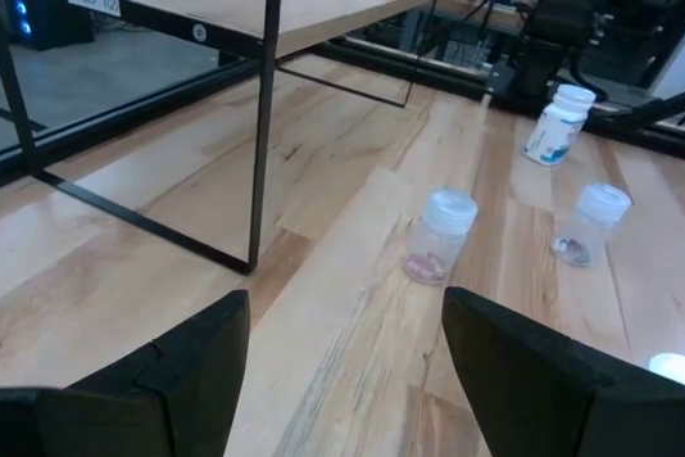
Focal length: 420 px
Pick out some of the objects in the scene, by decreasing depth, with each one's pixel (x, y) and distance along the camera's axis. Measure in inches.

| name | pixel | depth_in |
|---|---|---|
| clear plastic bottle | [595, 216] | 12.5 |
| white round lid | [606, 204] | 12.3 |
| clear plastic bottle | [440, 234] | 10.7 |
| white round lid | [449, 211] | 10.5 |

